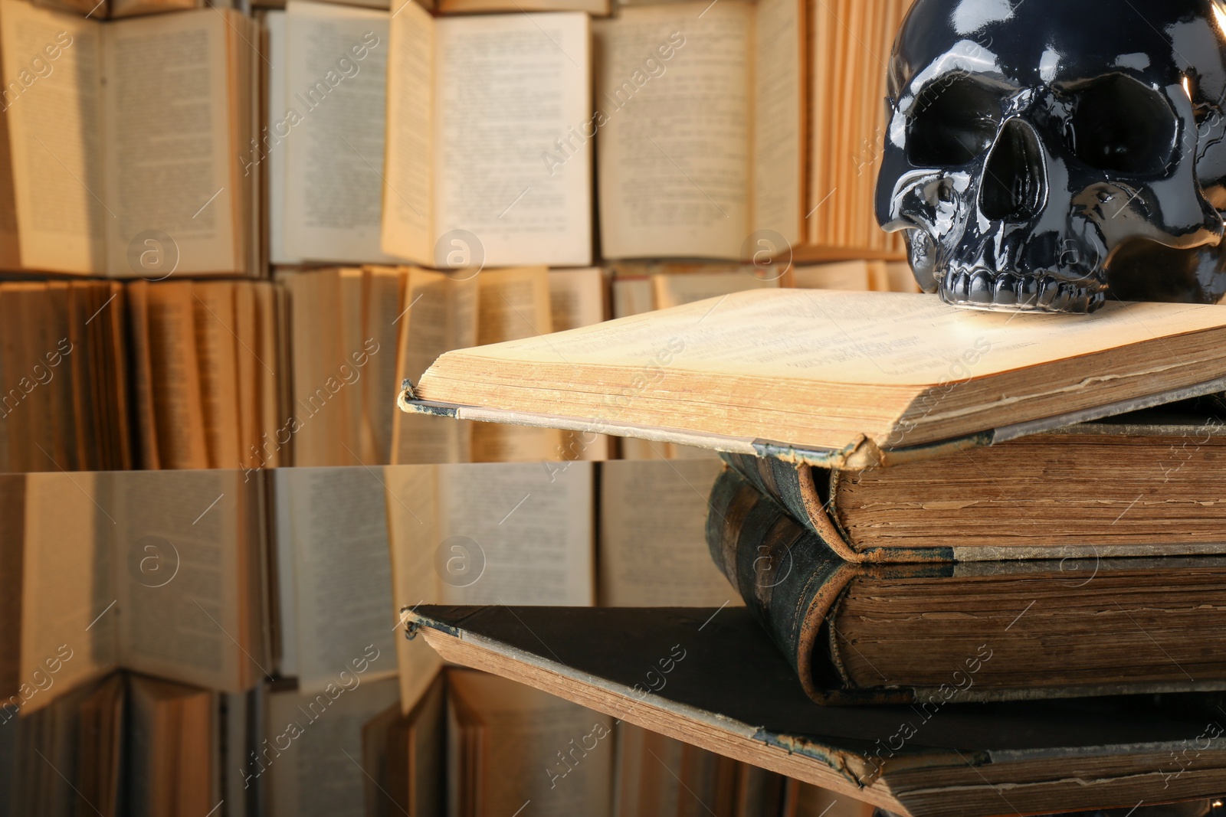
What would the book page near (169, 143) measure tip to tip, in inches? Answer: Roughly 7.8 inches.
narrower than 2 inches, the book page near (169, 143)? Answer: No
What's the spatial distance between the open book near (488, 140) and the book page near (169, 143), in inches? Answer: Roughly 9.8 inches.
